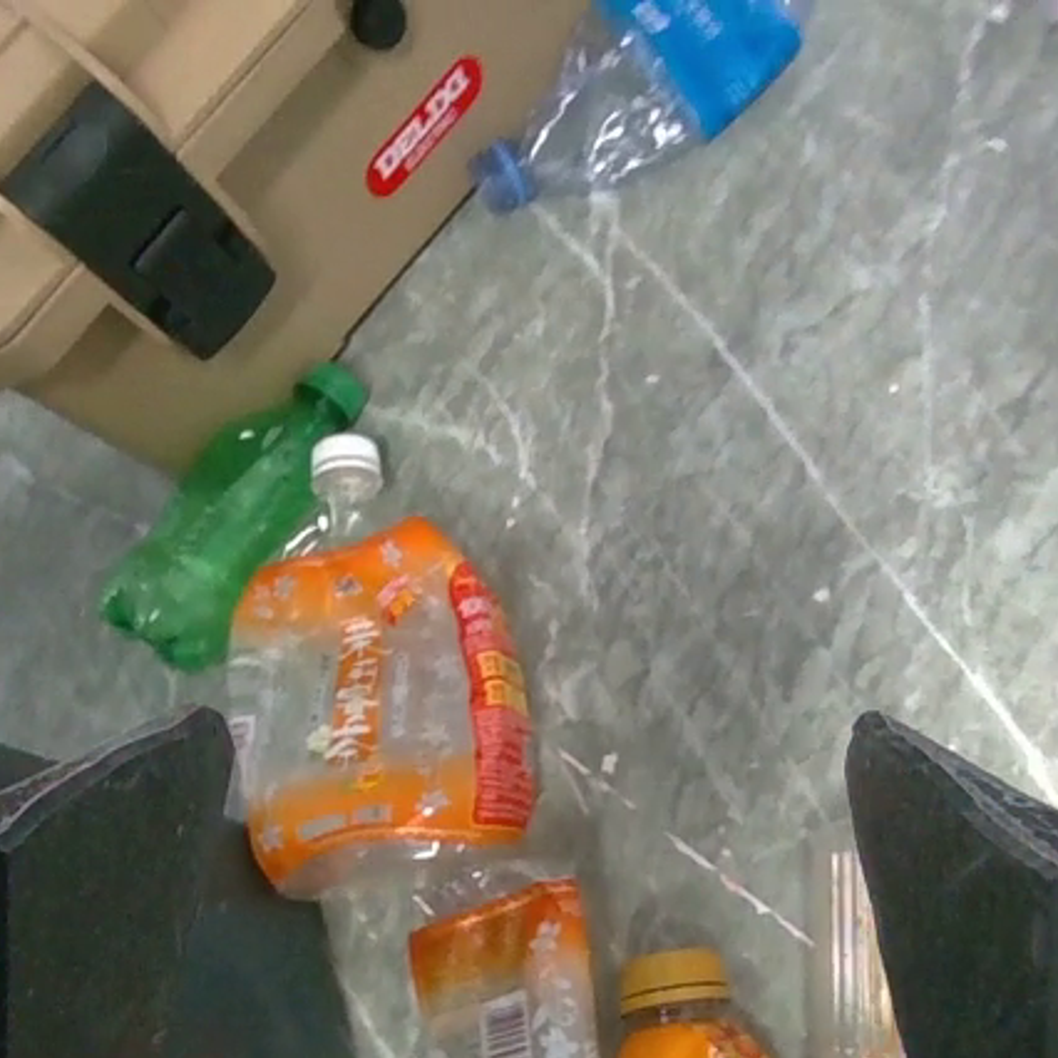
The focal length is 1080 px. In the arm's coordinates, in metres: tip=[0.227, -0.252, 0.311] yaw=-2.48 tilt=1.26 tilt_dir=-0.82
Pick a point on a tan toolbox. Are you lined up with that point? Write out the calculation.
Tan toolbox: at (103, 197)
Spot straight below the gripper: (759, 912)
Offset right in the image ≈ -0.194 m
Offset up in the image ≈ 0.221 m
Image right, in the arm's axes = (cos(yaw), sin(yaw)) = (cos(-2.48), sin(-2.48)) = (-0.789, -0.614)
Image up, in the arm's axes = (-sin(yaw), cos(yaw)) = (0.614, -0.789)
Move = offset right * image right + offset up * image up = -0.194 * (-0.789, -0.614) + 0.221 * (0.614, -0.789) = (0.289, -0.055) m
Target = tip + move = (0.227, -0.252) + (0.289, -0.055) = (0.516, -0.307) m
Length of the move = sqrt(0.289^2 + (-0.055)^2) = 0.294 m
Lined up (within 0.02 m)? 0.294 >= 0.02, so no
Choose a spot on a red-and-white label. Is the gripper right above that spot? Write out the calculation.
Red-and-white label: at (453, 93)
Spot straight below the gripper: (759, 912)
Offset right in the image ≈ -0.116 m
Offset up in the image ≈ 0.356 m
Image right, in the arm's axes = (cos(yaw), sin(yaw)) = (cos(-2.48), sin(-2.48)) = (-0.789, -0.614)
Image up, in the arm's axes = (-sin(yaw), cos(yaw)) = (0.614, -0.789)
Move = offset right * image right + offset up * image up = -0.116 * (-0.789, -0.614) + 0.356 * (0.614, -0.789) = (0.310, -0.210) m
Target = tip + move = (0.227, -0.252) + (0.310, -0.210) = (0.537, -0.462) m
Length of the move = sqrt(0.310^2 + (-0.210)^2) = 0.374 m
Lined up (within 0.02 m)? 0.374 >= 0.02, so no
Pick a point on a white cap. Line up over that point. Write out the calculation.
White cap: at (343, 453)
Spot straight below the gripper: (759, 912)
Offset right in the image ≈ -0.169 m
Offset up in the image ≈ 0.192 m
Image right, in the arm's axes = (cos(yaw), sin(yaw)) = (cos(-2.48), sin(-2.48)) = (-0.789, -0.614)
Image up, in the arm's axes = (-sin(yaw), cos(yaw)) = (0.614, -0.789)
Move = offset right * image right + offset up * image up = -0.169 * (-0.789, -0.614) + 0.192 * (0.614, -0.789) = (0.251, -0.048) m
Target = tip + move = (0.227, -0.252) + (0.251, -0.048) = (0.478, -0.300) m
Length of the move = sqrt(0.251^2 + (-0.048)^2) = 0.256 m
Lined up before the move (within 0.02 m)? 0.256 >= 0.02, so no
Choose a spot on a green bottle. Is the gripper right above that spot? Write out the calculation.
Green bottle: at (242, 507)
Spot straight below the gripper: (759, 912)
Offset right in the image ≈ -0.218 m
Offset up in the image ≈ 0.172 m
Image right, in the arm's axes = (cos(yaw), sin(yaw)) = (cos(-2.48), sin(-2.48)) = (-0.789, -0.614)
Image up, in the arm's axes = (-sin(yaw), cos(yaw)) = (0.614, -0.789)
Move = offset right * image right + offset up * image up = -0.218 * (-0.789, -0.614) + 0.172 * (0.614, -0.789) = (0.278, -0.002) m
Target = tip + move = (0.227, -0.252) + (0.278, -0.002) = (0.505, -0.254) m
Length of the move = sqrt(0.278^2 + (-0.002)^2) = 0.278 m
Lined up (within 0.02 m)? 0.278 >= 0.02, so no
